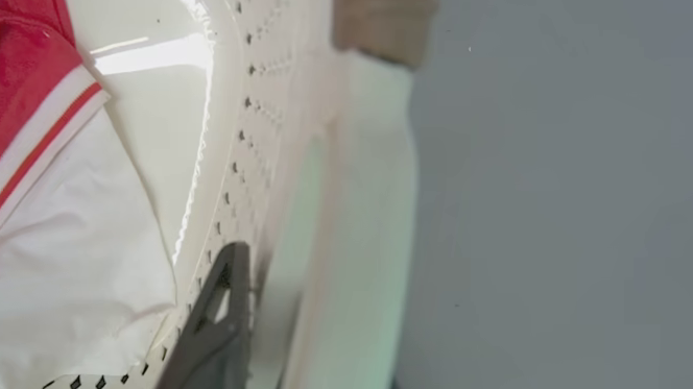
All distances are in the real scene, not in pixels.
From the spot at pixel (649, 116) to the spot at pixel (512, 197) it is 137 millimeters.
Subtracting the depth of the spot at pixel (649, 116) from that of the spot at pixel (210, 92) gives -261 millimeters.
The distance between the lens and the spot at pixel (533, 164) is 482 millimeters.
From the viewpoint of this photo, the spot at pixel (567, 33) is 481 millimeters away.
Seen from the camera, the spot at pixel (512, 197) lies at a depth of 478 millimeters.
